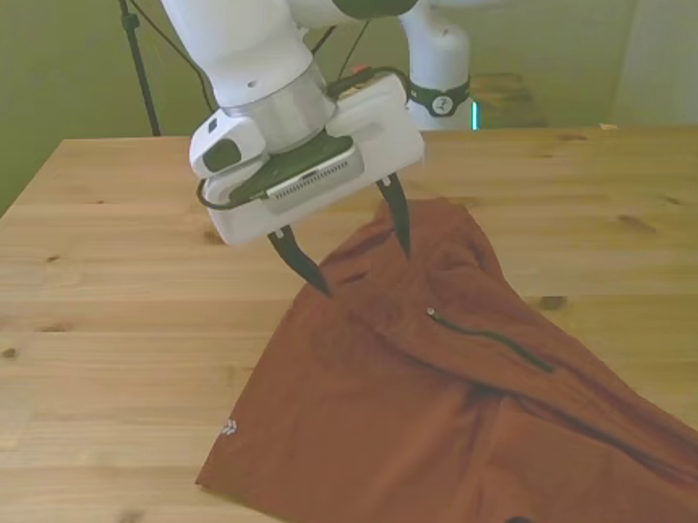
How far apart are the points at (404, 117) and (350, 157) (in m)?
0.059
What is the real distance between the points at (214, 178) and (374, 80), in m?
0.161
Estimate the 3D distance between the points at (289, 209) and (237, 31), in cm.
17.4
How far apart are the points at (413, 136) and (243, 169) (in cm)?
15.1
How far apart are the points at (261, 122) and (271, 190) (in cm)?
7.8
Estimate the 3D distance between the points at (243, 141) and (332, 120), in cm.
7.9
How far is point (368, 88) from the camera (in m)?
0.543
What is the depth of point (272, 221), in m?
0.570
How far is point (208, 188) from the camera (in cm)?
53.6
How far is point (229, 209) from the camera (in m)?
0.556
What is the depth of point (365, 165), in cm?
56.1
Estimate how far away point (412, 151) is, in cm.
56.3
